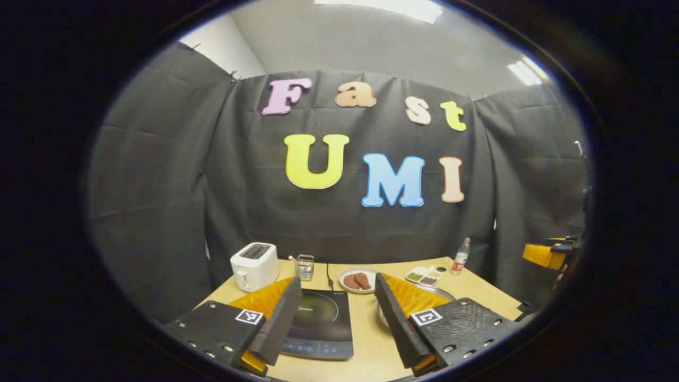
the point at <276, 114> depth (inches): 35
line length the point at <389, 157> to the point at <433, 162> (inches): 12
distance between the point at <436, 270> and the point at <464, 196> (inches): 24
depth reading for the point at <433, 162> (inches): 37
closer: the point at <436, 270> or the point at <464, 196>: point at <436, 270>
